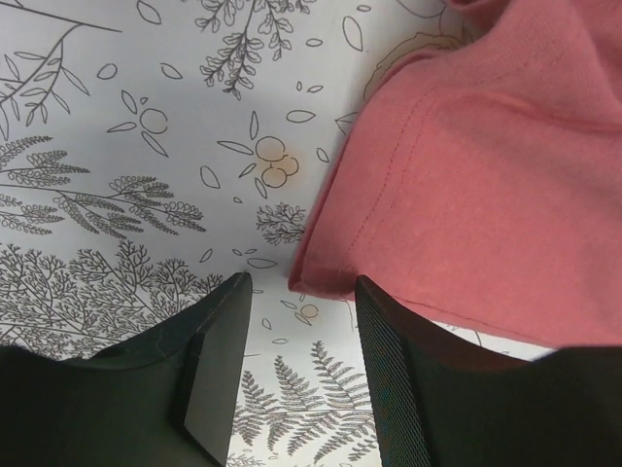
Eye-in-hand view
In a straight line, how far is the pink cloth seen at 471,197 from the fingertips?
(A) 7 cm
(B) 15 cm
(C) 4 cm
Answer:
(A)
